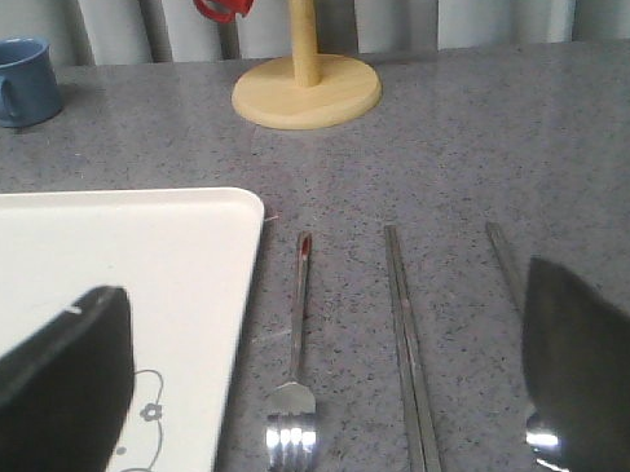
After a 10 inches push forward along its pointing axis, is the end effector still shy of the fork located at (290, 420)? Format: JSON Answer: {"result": false}
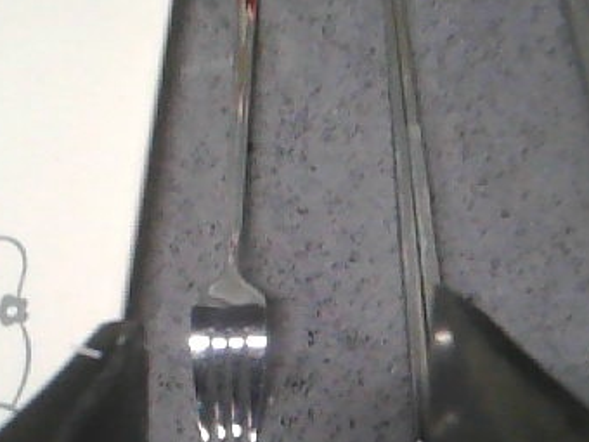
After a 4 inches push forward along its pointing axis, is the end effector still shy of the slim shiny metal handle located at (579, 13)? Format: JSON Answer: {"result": true}
